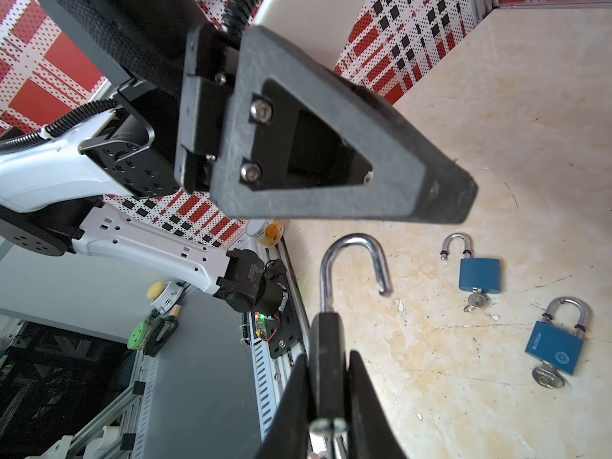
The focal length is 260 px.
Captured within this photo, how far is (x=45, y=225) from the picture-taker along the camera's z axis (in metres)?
0.337

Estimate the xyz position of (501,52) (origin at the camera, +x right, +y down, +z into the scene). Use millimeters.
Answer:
(396, -336, 486)

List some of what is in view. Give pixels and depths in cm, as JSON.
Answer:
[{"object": "dark-looking metal padlock", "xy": [327, 333], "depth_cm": 8.6}, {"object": "beige stone-look tabletop", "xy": [547, 119], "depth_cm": 36.4}]

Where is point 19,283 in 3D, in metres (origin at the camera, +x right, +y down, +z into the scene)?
(-0.760, 0.134, 0.744)

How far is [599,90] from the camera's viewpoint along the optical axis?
0.335m

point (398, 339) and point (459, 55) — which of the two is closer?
point (398, 339)

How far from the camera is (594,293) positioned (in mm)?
249

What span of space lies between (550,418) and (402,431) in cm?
14.8

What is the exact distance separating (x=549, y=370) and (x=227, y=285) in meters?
0.414

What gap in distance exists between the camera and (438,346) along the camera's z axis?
320 millimetres

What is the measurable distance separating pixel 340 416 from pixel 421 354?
1.044 feet

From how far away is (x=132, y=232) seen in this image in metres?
0.390

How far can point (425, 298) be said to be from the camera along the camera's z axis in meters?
0.360

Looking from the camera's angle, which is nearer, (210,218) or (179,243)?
(179,243)

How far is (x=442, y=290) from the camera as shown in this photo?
0.349m

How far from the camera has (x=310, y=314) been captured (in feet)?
1.575

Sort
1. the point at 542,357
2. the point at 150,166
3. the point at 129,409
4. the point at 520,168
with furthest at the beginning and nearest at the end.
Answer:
the point at 129,409
the point at 520,168
the point at 542,357
the point at 150,166

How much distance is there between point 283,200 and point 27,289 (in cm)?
101.6
